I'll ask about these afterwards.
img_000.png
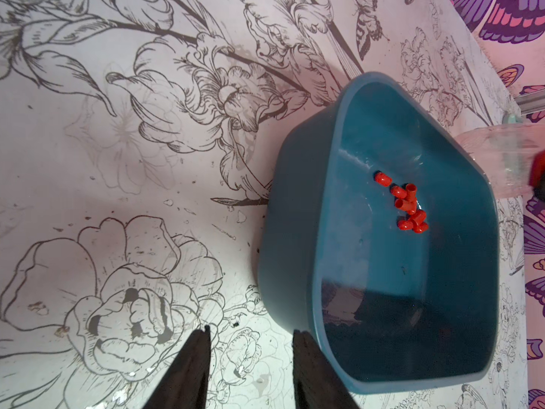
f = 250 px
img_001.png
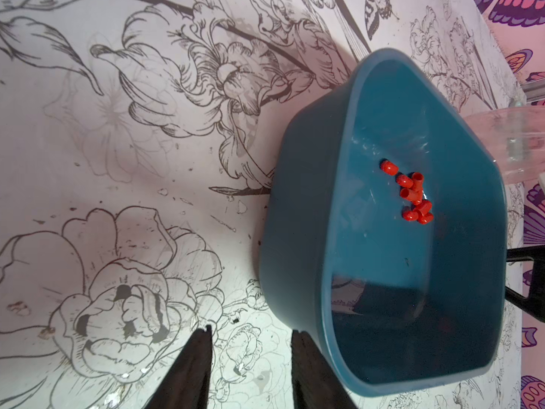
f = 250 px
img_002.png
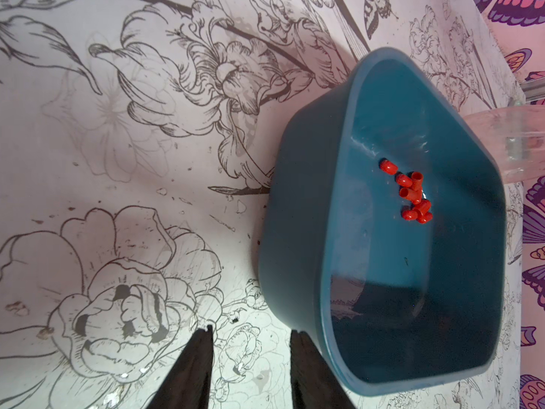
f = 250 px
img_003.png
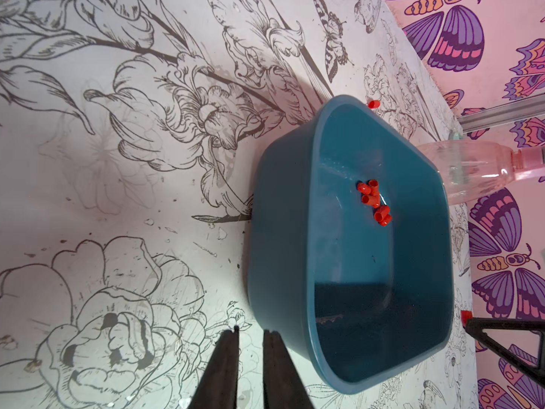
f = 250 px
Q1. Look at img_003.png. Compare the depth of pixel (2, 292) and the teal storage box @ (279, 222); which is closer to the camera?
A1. Pixel (2, 292).

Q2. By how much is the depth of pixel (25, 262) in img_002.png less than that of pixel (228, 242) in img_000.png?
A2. 6.6 cm.

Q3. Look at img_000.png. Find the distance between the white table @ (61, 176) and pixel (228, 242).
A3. 9.3 cm.

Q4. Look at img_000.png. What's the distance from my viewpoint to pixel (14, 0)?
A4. 10.4 cm.

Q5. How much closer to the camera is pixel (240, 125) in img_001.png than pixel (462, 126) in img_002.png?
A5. 4.1 cm.

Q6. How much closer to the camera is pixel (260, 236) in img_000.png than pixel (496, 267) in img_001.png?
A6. 6.2 cm.

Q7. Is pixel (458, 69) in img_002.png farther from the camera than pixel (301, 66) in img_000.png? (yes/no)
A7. Yes.

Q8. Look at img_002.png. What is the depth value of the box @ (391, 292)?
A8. 25.1 cm.

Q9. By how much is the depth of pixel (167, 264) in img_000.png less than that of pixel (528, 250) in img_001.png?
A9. 11.9 cm.

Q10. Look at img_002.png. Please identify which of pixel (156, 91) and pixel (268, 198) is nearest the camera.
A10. Pixel (156, 91).

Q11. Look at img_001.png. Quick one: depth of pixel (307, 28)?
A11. 19.5 cm.

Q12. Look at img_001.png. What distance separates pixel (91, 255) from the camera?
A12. 10.8 cm.

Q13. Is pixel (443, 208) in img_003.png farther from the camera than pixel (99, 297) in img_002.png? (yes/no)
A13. Yes.

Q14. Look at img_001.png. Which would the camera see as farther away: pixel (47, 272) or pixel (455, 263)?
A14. Pixel (455, 263).

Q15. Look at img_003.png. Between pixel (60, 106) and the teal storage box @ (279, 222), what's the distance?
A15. 12.3 cm.

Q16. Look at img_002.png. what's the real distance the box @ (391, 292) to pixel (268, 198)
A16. 16.4 cm.

